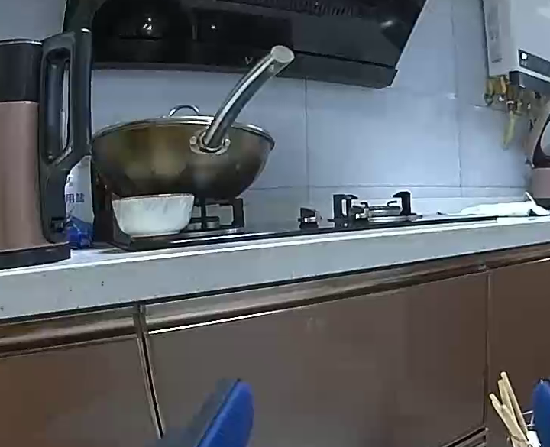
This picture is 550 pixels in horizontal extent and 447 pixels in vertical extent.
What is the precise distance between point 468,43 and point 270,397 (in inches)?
57.65

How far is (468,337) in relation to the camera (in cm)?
71.6

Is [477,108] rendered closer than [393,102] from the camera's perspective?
No

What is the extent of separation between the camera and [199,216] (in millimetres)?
796

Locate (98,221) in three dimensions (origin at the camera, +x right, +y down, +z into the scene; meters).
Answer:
(-0.309, -0.007, 0.774)

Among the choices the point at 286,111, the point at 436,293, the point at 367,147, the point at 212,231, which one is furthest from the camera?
the point at 367,147

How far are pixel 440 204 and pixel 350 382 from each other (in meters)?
0.981

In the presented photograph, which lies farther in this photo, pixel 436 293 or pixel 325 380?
pixel 436 293

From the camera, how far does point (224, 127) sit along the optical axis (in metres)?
0.635

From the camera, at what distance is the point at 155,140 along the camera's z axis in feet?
2.178

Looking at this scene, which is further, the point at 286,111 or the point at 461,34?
the point at 461,34

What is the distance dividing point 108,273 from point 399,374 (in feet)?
1.426

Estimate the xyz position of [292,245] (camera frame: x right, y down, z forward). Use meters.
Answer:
(0.020, 0.026, 0.563)

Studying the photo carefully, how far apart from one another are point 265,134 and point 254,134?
0.023 m

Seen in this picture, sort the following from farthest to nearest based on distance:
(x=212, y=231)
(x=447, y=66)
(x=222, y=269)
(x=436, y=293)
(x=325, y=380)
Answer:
(x=447, y=66) > (x=212, y=231) > (x=436, y=293) > (x=325, y=380) > (x=222, y=269)

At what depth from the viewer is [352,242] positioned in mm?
600

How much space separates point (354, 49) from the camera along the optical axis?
1.168 m

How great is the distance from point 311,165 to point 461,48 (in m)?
0.760

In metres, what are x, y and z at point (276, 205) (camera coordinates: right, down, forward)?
(0.004, -0.046, 1.200)

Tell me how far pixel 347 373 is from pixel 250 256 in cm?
21.5

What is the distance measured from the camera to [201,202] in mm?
762

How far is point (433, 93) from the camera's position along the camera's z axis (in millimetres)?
1435

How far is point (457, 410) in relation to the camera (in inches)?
28.04
